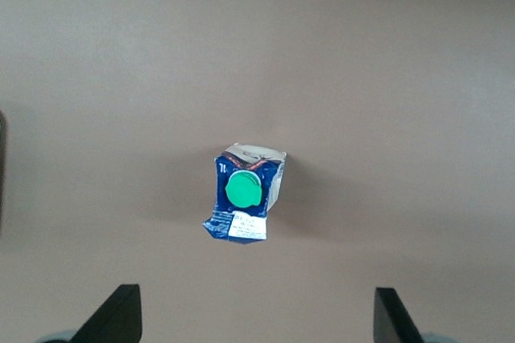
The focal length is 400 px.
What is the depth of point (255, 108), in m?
0.55
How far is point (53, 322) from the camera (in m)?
0.59
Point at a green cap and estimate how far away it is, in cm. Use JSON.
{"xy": [242, 187], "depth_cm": 36.3}
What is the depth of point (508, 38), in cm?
53.6
